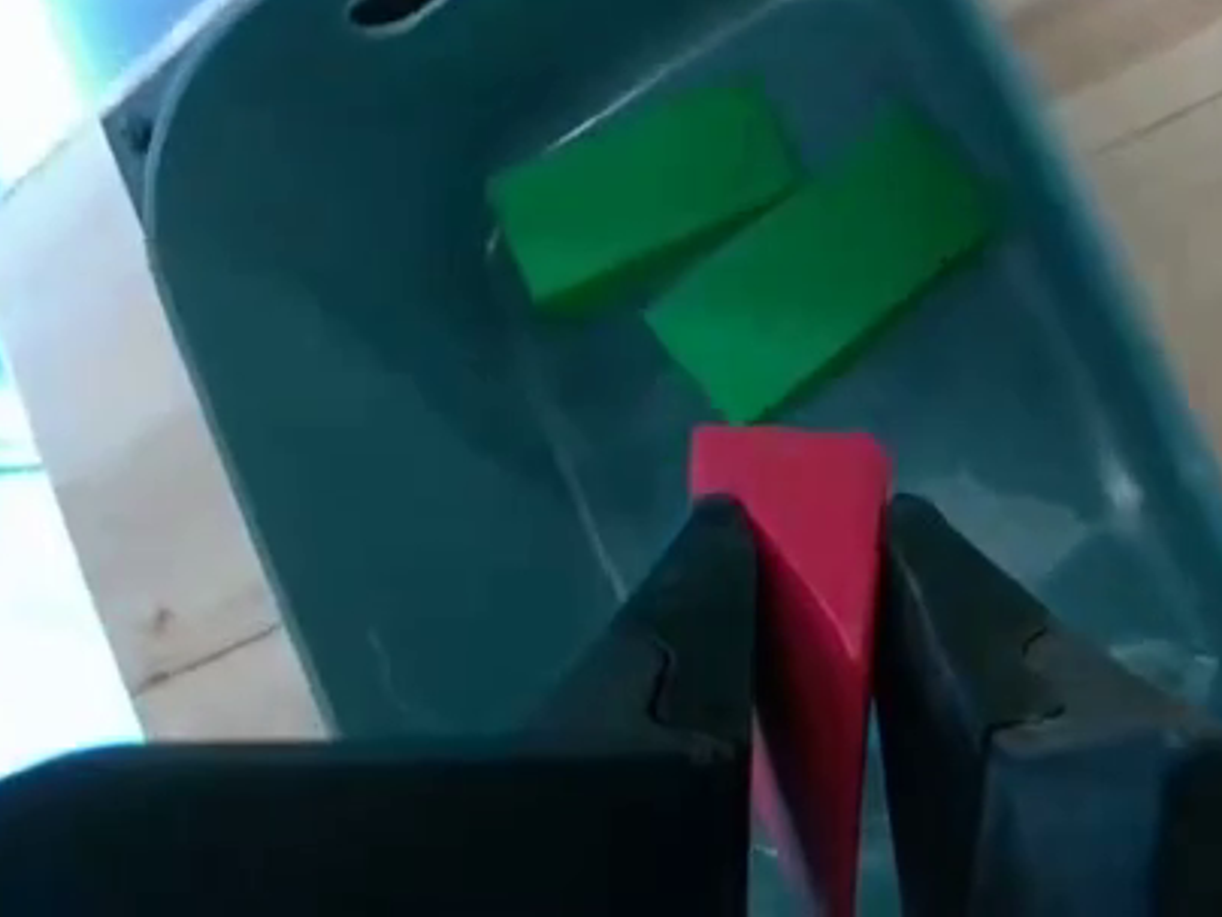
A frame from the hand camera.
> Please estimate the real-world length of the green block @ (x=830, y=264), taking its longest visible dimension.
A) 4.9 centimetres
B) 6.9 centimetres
B)
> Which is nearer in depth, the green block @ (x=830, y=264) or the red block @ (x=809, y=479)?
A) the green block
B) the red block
B)
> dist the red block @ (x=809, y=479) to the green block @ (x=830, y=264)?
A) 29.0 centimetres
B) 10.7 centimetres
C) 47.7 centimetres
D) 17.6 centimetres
B)
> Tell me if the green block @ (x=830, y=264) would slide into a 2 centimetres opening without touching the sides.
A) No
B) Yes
A)
